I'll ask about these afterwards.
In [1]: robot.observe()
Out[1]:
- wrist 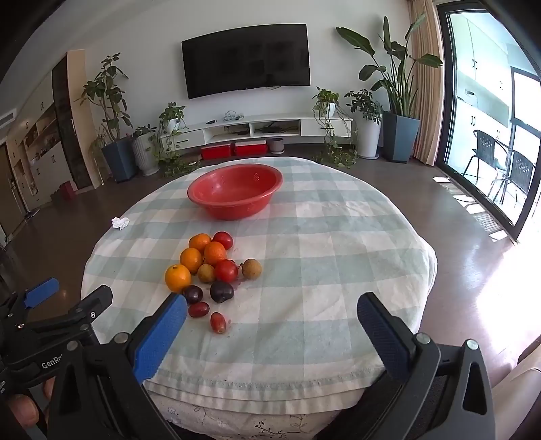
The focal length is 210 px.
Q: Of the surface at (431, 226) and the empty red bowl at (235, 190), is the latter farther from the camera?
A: Nope
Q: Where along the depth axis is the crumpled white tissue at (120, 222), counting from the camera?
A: 39.9 cm
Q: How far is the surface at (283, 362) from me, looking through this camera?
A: 18.8 cm
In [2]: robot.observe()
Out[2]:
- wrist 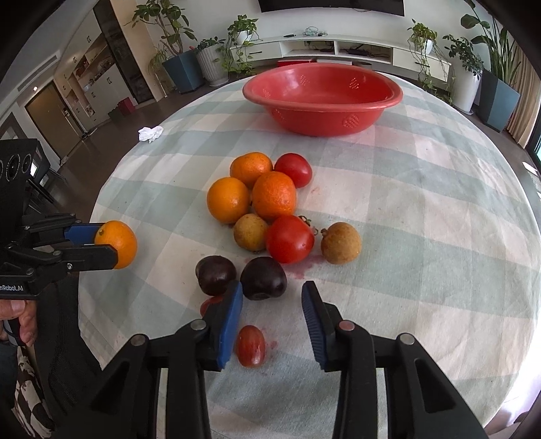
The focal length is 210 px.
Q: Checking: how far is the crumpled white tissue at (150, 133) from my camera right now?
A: 29.3 cm
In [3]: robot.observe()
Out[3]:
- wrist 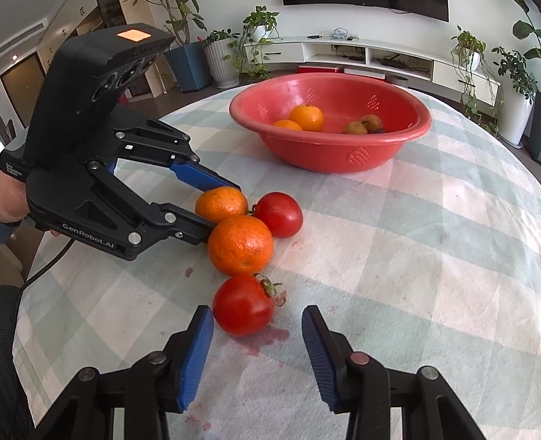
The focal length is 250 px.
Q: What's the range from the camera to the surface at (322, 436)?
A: 8.3 cm
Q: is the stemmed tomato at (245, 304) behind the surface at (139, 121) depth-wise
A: Nope
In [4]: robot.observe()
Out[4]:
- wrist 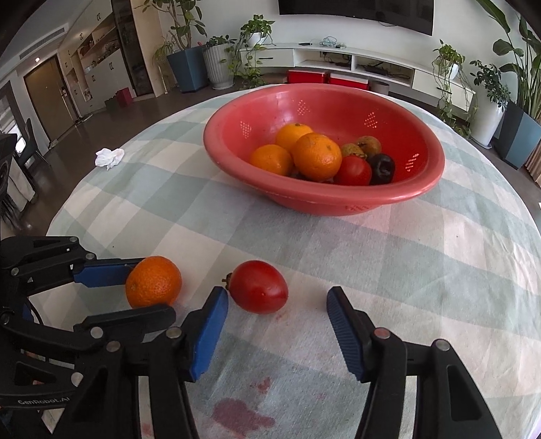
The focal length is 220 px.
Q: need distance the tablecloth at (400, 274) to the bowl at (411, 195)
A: 5.9 cm
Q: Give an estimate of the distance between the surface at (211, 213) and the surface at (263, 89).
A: 15.0 cm
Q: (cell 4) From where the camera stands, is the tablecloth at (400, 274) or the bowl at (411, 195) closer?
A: The bowl
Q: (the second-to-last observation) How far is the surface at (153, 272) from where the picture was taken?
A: 16.7 cm
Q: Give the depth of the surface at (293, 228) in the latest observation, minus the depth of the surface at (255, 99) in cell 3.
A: -9.2 cm
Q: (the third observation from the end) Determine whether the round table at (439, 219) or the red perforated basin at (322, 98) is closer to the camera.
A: The round table
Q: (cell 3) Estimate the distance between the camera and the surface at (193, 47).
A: 190.3 cm
